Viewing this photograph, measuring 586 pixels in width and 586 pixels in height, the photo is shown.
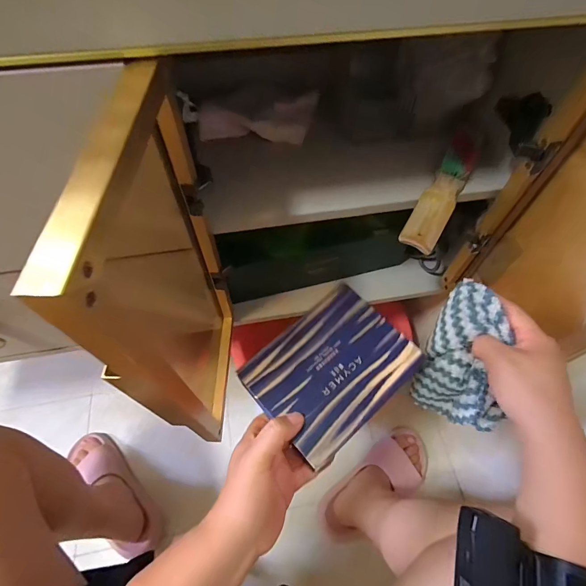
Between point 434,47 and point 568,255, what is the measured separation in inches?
11.35

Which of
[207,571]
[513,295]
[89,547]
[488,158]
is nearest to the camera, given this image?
[207,571]

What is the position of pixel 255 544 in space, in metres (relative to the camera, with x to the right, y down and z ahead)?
(-0.029, 0.194, 0.271)

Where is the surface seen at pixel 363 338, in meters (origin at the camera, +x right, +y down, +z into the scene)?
(0.070, 0.045, 0.350)

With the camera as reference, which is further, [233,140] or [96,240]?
[233,140]

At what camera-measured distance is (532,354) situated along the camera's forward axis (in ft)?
0.936

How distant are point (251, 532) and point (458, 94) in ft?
1.655

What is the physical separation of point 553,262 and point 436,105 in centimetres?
24.1

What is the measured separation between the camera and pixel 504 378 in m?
0.286

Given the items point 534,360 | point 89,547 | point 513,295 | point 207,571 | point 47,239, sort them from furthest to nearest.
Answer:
point 89,547
point 513,295
point 534,360
point 207,571
point 47,239

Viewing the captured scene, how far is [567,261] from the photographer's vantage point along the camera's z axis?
1.352 feet

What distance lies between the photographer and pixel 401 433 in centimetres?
74.8

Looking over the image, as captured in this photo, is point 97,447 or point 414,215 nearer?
point 414,215

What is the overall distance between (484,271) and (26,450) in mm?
651

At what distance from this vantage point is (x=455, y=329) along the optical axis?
33.4cm

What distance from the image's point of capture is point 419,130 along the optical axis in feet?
1.486

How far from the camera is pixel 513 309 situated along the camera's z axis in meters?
0.322

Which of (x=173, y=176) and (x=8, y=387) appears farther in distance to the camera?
(x=8, y=387)

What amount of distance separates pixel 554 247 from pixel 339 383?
0.323m

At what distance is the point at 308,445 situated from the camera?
303mm

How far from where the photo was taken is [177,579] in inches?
9.82

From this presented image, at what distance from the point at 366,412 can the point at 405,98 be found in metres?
0.381

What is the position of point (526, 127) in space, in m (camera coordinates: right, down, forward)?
(0.256, -0.181, 0.385)
